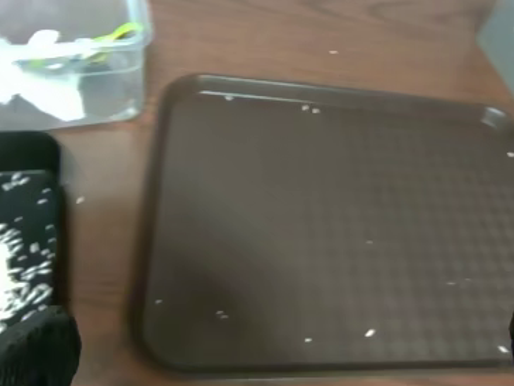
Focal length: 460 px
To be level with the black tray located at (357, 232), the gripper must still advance 0.273 metres.
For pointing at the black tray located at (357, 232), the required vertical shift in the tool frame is down.
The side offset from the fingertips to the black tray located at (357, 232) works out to 0.054 metres to the right.
